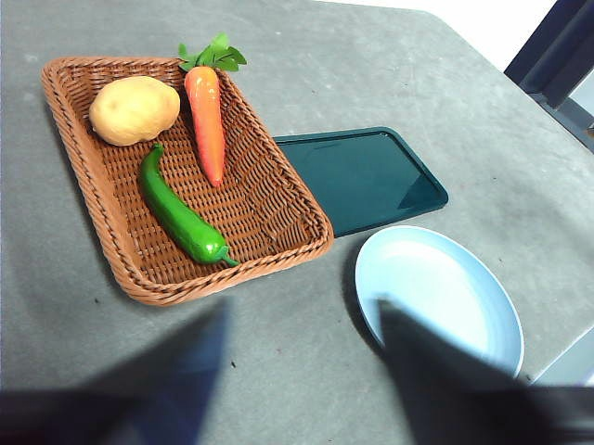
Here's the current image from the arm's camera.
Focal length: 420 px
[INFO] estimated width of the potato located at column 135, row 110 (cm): 6
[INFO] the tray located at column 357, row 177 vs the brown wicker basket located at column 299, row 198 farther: tray
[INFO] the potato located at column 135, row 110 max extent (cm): 9
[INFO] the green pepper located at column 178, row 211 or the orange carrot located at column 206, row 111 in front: green pepper
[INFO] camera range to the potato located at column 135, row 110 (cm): 42
